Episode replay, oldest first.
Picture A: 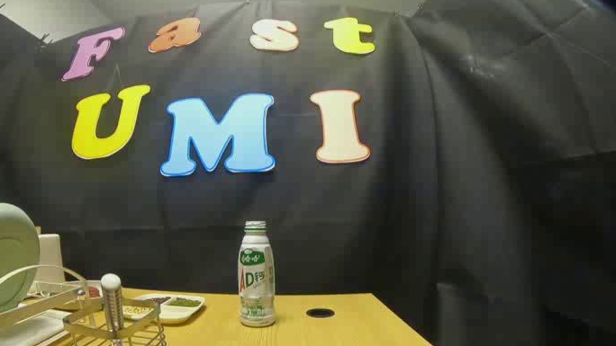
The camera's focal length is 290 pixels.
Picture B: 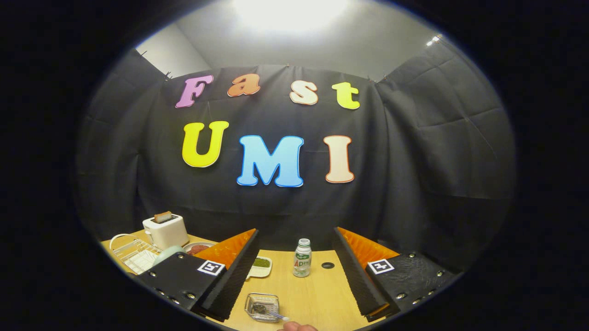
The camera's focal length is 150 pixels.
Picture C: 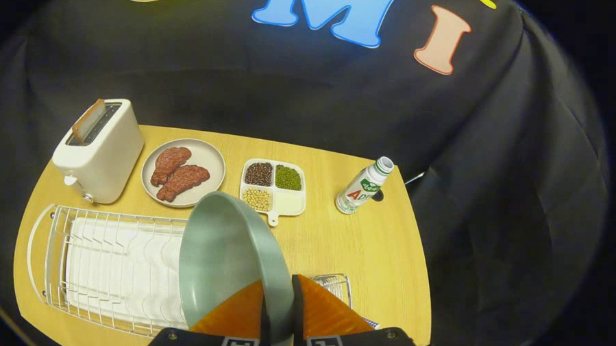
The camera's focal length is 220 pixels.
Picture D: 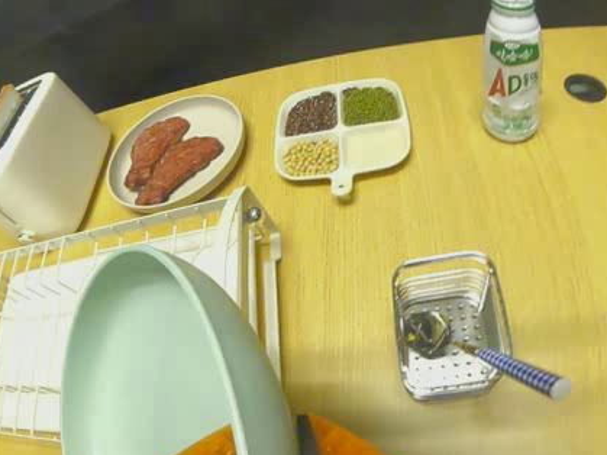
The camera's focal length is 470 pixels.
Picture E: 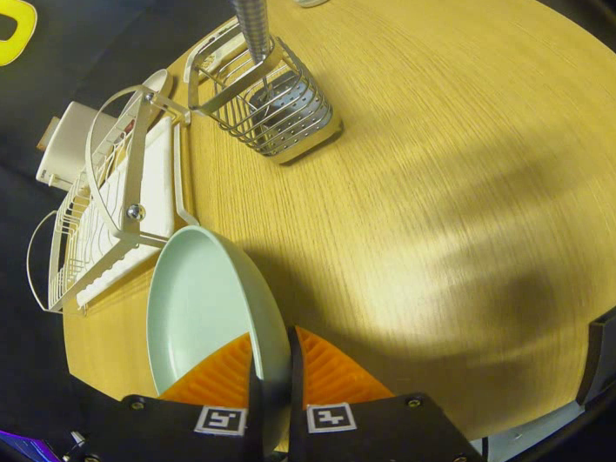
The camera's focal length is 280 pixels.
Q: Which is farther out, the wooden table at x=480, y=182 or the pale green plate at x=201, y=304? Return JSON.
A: {"result": "pale green plate"}
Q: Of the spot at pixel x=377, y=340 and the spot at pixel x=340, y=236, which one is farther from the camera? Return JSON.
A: {"result": "spot at pixel x=340, y=236"}
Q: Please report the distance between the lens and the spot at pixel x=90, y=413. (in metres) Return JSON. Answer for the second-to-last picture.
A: {"result_m": 0.219}
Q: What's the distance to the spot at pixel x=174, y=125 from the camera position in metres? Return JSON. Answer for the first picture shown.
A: {"result_m": 0.867}
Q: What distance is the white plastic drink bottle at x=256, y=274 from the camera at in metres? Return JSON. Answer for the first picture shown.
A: {"result_m": 0.434}
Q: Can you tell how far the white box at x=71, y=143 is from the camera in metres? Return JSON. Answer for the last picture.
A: {"result_m": 0.420}
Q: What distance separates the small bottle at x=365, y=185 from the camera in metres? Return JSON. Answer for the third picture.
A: {"result_m": 0.475}
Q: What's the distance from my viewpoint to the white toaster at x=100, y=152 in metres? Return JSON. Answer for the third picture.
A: {"result_m": 0.276}
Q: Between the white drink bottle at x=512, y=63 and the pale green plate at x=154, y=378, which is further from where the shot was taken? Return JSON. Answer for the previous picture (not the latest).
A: {"result": "white drink bottle"}
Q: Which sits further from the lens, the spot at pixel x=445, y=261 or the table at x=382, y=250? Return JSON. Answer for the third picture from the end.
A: {"result": "spot at pixel x=445, y=261"}
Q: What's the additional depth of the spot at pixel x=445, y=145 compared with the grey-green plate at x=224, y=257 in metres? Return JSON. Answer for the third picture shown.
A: {"result_m": 0.623}
